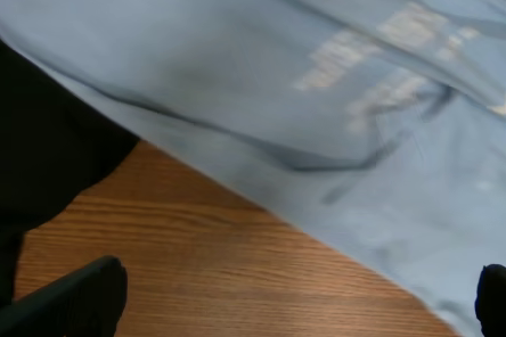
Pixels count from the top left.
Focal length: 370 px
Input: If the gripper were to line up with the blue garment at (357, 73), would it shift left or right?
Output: right
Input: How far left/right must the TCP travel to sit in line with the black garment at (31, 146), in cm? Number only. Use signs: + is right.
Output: -18.2
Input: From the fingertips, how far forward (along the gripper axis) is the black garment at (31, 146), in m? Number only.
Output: 0.148
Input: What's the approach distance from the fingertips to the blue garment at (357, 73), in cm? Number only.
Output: 19.3
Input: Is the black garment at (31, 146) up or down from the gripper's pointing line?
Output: down
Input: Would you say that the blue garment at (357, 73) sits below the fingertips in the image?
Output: no
